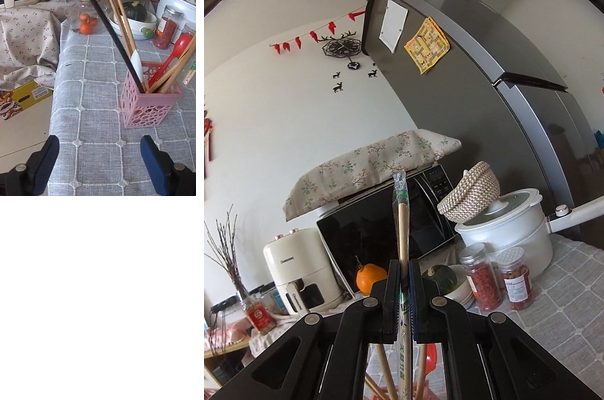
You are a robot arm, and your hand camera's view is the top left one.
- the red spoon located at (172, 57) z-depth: 222 mm.
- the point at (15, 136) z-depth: 543 mm.
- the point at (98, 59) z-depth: 375 mm.
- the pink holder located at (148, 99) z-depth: 199 mm.
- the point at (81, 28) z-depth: 432 mm.
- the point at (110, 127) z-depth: 262 mm.
